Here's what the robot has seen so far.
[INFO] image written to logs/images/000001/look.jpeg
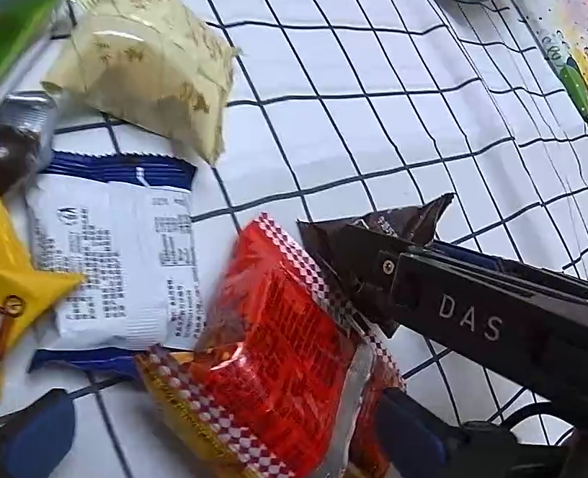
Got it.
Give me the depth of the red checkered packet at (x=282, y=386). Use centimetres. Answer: Approx. 15.3 cm.
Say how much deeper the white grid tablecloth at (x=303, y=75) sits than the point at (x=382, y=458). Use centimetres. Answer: Approx. 9.4 cm.
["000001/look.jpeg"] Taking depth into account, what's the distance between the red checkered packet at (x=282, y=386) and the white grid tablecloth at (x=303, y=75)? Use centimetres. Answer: Approx. 16.6 cm.
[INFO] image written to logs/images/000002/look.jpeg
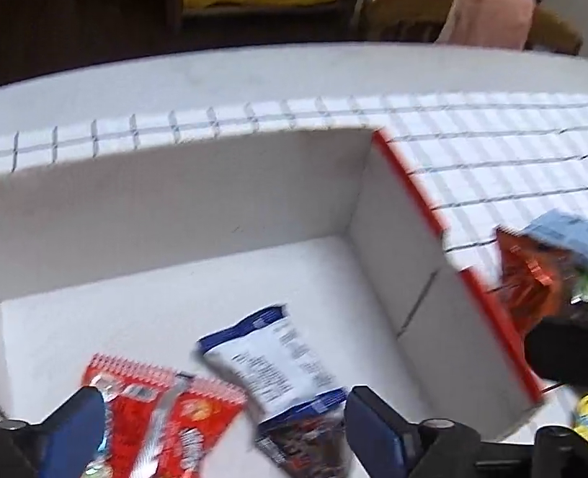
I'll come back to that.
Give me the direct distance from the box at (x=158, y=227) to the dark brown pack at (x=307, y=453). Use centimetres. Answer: Approx. 17.2 cm.
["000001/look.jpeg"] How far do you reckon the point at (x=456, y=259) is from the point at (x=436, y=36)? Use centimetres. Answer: Approx. 25.5 cm.
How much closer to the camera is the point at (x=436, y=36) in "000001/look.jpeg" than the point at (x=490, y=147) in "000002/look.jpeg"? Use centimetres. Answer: 18.6 cm.
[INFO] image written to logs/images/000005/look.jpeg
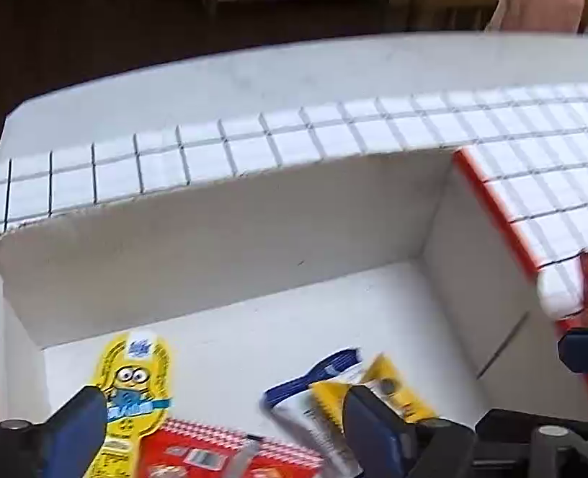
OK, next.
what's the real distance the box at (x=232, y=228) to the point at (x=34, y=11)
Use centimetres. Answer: Approx. 225.2 cm.
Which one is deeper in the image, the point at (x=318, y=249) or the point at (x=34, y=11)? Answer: The point at (x=34, y=11).
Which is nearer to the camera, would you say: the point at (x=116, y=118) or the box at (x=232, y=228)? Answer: The box at (x=232, y=228).
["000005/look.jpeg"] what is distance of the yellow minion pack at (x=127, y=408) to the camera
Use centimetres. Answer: Approx. 28.3 cm.
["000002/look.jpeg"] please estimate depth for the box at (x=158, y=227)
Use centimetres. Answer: Approx. 34.7 cm.
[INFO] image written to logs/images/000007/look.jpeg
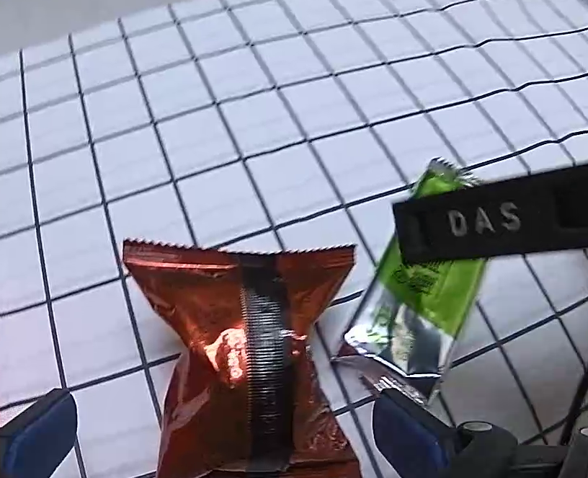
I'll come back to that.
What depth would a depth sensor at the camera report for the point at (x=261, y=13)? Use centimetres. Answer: Approx. 35.2 cm.
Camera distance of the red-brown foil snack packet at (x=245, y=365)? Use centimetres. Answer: Approx. 16.2 cm.
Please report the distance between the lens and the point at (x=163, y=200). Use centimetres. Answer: Approx. 26.4 cm.
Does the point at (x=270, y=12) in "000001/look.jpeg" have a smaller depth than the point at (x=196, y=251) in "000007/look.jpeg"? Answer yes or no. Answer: No.
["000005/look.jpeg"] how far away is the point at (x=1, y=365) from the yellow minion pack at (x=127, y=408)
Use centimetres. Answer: Approx. 8.8 cm.
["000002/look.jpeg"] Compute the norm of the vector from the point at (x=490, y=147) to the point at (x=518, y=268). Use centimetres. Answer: Approx. 21.3 cm.
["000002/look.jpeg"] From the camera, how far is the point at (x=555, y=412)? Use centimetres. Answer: Approx. 34.7 cm.
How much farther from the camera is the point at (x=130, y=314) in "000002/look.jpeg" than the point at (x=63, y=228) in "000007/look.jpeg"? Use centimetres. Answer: 9.4 cm.
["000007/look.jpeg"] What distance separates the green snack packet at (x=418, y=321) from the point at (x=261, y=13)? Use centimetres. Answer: Approx. 24.6 cm.
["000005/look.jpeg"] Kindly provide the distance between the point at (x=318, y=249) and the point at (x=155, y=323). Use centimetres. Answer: Approx. 11.3 cm.
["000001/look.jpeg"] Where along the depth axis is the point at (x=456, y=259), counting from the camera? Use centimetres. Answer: Approx. 15.7 cm.
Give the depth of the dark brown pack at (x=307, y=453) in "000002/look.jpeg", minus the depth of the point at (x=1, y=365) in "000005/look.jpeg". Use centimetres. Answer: 6.1 cm.
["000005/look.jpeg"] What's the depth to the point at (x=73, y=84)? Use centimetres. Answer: Approx. 165.9 cm.
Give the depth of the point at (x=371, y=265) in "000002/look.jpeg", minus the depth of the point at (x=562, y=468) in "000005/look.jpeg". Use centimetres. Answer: 30.6 cm.
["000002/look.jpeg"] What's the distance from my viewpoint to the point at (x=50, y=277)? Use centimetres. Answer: Approx. 33.8 cm.
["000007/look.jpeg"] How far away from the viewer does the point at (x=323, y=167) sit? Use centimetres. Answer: Approx. 27.7 cm.
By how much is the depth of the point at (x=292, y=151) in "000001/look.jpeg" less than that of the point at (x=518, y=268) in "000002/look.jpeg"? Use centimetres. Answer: 13.2 cm.
